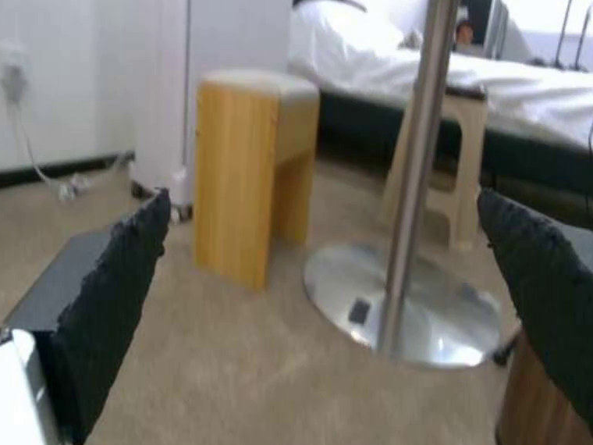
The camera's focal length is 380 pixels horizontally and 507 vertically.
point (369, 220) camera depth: 5 ft
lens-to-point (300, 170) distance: 4 ft
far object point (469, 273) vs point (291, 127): point (469, 273)
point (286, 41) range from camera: 5 ft
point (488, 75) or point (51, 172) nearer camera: point (51, 172)
